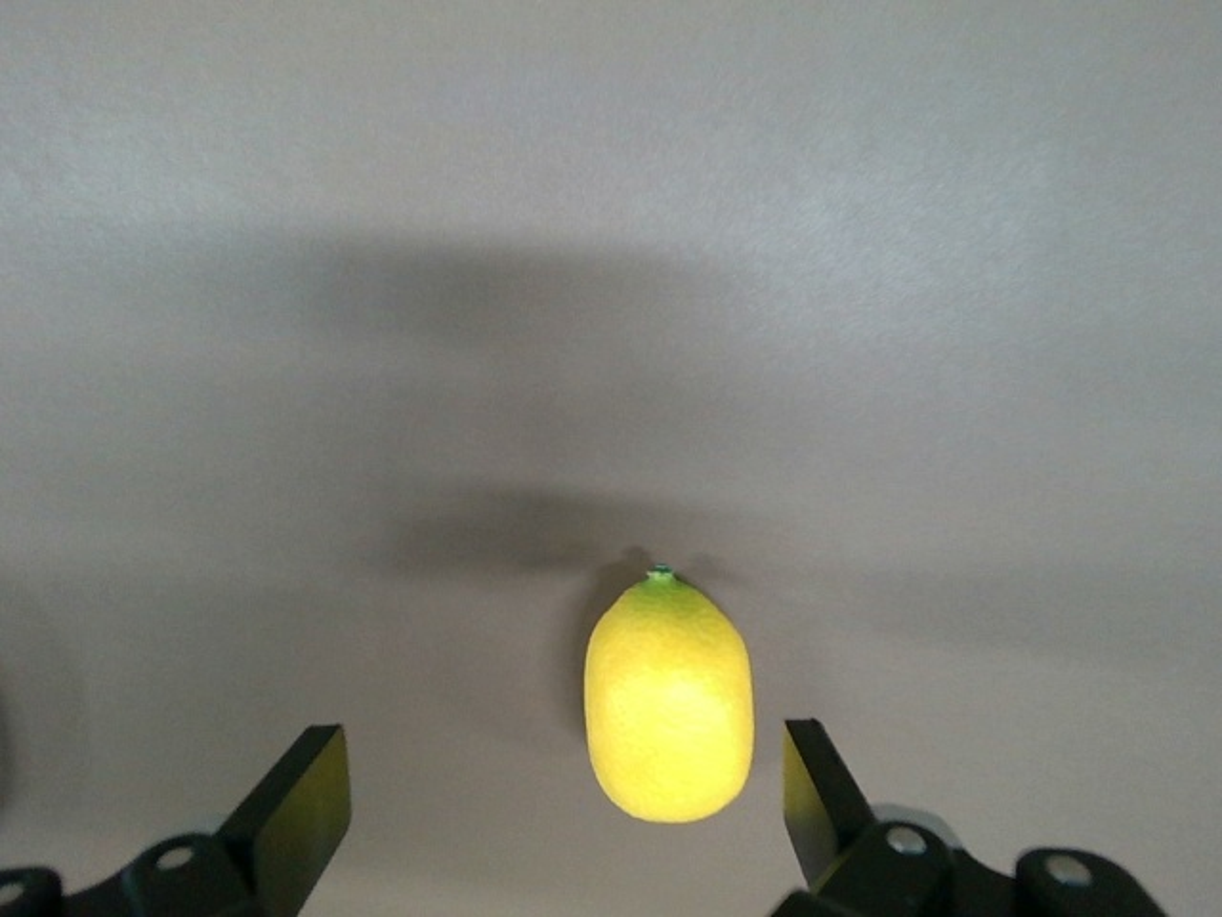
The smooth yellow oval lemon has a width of 5.6cm.
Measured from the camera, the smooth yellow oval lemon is 23.3cm away.
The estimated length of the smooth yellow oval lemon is 8.6cm.
